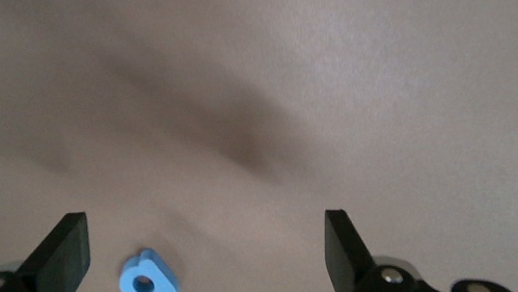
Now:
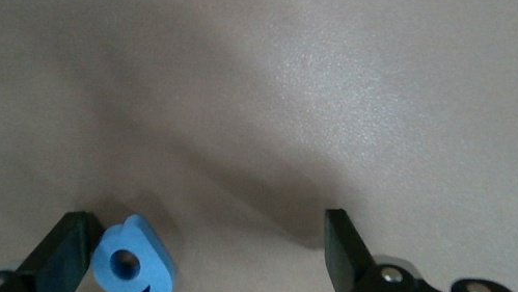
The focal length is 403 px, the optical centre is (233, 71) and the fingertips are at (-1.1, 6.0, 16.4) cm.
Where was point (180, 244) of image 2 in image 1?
[182, 268]
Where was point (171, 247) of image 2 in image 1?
[176, 270]
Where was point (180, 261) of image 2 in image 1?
[183, 279]
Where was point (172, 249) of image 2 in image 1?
[177, 271]
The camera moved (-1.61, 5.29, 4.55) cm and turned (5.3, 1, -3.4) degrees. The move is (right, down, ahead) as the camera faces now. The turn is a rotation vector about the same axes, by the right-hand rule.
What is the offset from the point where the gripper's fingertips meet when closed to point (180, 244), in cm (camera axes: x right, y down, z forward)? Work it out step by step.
Match in image 1: (182, 268)
Lens distortion: small
Corrected for the turn = (182, 268) rotated by (-5.3, -1, 3.4) degrees = (159, 313)
Disparity in y = 313 - 244 = 69 px
Pixels from centre = 313 - 71 = 242 px
Depth = (focal length * move down - pixels from centre * move ahead) / disparity = (403 * 5.29 - 242 * 4.55) / 69 = (2131.87 - 1101.1) / 69 = 1030.77 / 69 = 14.9 cm
Right of the camera = (x - centre x) * depth / focal length = (180 - 233) * 14.9 / 403 = -2.0 cm
Down from the camera = (y - centre y) * depth / focal length = (244 - 71) * 14.9 / 403 = 6.4 cm
From the fingertips = (right, down, depth) - fingertips = (-2.0, 6.4, 14.9) - (-1.1, 6.0, 16.4) = (-0.9, 0.4, -1.5) cm
Is that point where the fingertips would close? yes
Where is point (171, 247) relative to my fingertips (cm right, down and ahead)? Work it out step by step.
Match in image 1: (176, 270)
Lens distortion: small
Corrected for the turn = (176, 270) rotated by (-5.3, -1, 3.4) degrees = (152, 315)
Disparity in y = 315 - 247 = 68 px
Pixels from centre = 315 - 71 = 244 px
Depth = (focal length * move down - pixels from centre * move ahead) / disparity = (403 * 5.29 - 244 * 4.55) / 68 = (2131.87 - 1110.2) / 68 = 1021.67 / 68 = 15.0 cm
Right of the camera = (x - centre x) * depth / focal length = (171 - 233) * 15.0 / 403 = -2.3 cm
Down from the camera = (y - centre y) * depth / focal length = (247 - 71) * 15.0 / 403 = 6.6 cm
From the fingertips = (right, down, depth) - fingertips = (-2.3, 6.6, 15.0) - (-1.1, 6.0, 16.4) = (-1.2, 0.6, -1.4) cm
Is that point where the fingertips would close? yes
